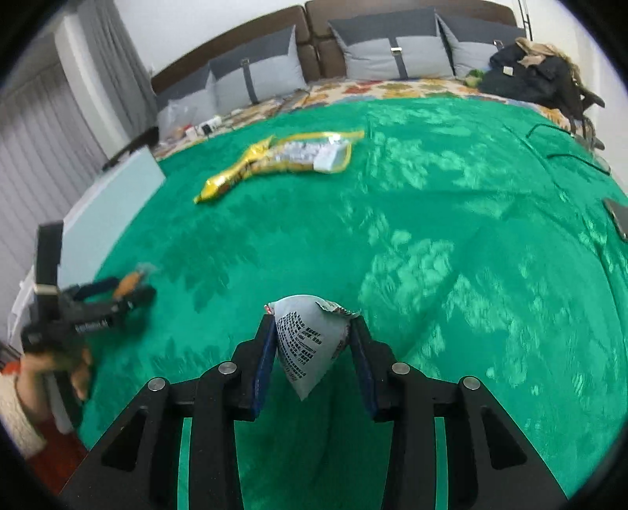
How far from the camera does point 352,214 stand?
211 millimetres

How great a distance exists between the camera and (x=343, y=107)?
0.44 metres

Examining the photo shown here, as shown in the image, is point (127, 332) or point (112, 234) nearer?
point (127, 332)

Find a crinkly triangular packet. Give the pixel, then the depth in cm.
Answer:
(309, 341), 10.3 cm

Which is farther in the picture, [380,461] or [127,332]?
[127,332]

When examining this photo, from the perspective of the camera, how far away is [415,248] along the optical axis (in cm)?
16.7

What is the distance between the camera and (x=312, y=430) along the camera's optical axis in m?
0.11

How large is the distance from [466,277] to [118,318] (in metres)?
0.28

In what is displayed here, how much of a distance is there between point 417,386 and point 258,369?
0.05m

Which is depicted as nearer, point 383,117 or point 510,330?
point 510,330

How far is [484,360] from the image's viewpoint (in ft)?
0.34

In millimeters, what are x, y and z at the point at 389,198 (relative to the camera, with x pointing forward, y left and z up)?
(212, -74, 57)

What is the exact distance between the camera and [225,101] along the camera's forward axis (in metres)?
1.13

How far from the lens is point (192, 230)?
10.80 inches

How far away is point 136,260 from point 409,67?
1286 mm

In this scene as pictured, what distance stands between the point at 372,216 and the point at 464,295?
103mm

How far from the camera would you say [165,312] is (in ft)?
0.64

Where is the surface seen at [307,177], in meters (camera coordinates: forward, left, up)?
(0.274, 0.004, 0.096)
